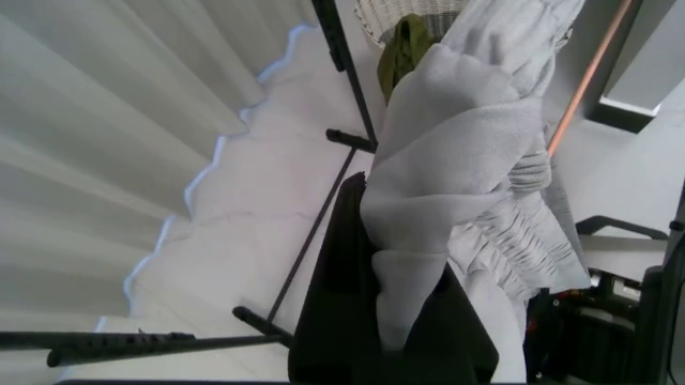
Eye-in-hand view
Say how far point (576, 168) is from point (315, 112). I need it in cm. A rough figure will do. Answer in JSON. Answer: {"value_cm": 93}
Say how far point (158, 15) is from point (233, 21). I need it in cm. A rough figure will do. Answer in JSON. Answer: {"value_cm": 31}
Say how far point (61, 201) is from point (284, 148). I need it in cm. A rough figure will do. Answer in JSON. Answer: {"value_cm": 73}
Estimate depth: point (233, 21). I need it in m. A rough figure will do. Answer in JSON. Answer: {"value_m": 1.28}
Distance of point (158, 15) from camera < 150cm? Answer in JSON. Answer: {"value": true}
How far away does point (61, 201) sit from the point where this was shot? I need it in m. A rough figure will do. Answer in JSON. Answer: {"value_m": 1.01}
